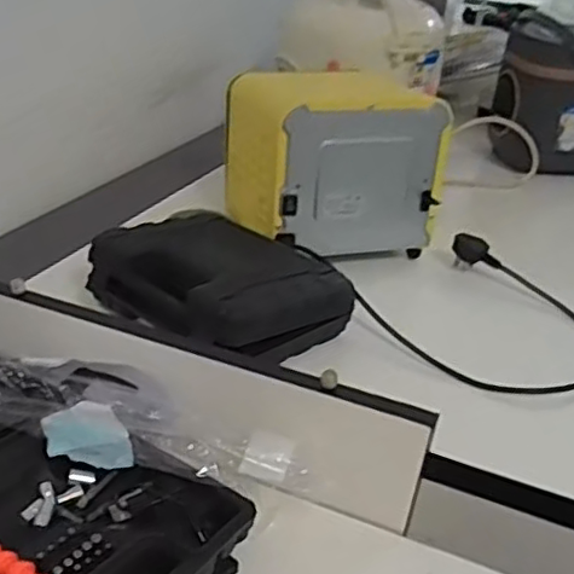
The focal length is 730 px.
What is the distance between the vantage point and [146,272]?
63.9 cm

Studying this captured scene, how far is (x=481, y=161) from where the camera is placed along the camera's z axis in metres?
1.222

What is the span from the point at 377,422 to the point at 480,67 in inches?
45.00

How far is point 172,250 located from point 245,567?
28.8cm

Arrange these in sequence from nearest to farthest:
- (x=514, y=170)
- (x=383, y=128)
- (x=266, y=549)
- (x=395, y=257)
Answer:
1. (x=266, y=549)
2. (x=383, y=128)
3. (x=395, y=257)
4. (x=514, y=170)

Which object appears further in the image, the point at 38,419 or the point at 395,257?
the point at 395,257

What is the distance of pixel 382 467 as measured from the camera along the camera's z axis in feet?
1.641

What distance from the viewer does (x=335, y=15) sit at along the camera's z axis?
100.5cm

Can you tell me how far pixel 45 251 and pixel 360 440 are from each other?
50.0cm

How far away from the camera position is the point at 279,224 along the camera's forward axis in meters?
0.774

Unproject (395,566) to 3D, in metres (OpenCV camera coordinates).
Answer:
(0.072, 0.182, 0.464)

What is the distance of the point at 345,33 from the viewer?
100.8cm

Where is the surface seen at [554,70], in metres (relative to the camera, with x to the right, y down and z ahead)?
(0.357, -0.283, 1.080)

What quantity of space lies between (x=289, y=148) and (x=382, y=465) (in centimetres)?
36.1

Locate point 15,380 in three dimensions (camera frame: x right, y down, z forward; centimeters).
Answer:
(-18.7, 6.4, 48.6)

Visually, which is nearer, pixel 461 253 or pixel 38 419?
pixel 38 419

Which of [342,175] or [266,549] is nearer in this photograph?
[266,549]

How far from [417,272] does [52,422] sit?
496 mm

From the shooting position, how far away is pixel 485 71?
4.895 feet

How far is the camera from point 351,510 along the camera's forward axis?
495mm

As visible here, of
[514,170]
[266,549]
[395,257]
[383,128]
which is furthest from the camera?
[514,170]

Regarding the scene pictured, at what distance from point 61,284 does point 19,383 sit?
25.1 centimetres

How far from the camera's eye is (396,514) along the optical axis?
49.3 centimetres
